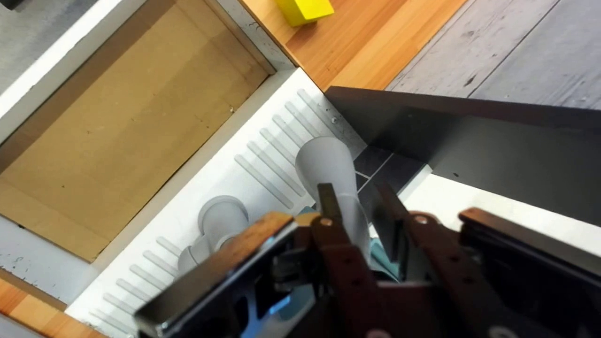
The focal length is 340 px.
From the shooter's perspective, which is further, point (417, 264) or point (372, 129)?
point (372, 129)

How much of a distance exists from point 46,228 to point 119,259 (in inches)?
4.83

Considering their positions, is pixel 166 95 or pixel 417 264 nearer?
pixel 417 264

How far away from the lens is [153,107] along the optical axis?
39.9 cm

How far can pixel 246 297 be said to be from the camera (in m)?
0.09

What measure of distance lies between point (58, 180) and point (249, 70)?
24.8 centimetres

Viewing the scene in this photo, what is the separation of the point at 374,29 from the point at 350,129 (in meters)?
0.10

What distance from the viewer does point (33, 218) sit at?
38.1 cm

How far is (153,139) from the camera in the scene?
0.41 metres

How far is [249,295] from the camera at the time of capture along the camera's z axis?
0.09m

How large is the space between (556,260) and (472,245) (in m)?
0.02

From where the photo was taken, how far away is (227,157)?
343 mm

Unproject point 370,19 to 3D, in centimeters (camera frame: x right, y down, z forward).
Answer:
(7.1, -15.3, 35.1)

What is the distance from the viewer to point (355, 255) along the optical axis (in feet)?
0.34

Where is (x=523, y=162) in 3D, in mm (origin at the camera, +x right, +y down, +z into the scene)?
(112, -4, 174)

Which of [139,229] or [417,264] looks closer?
[417,264]

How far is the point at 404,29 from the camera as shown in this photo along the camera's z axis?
1.189 feet
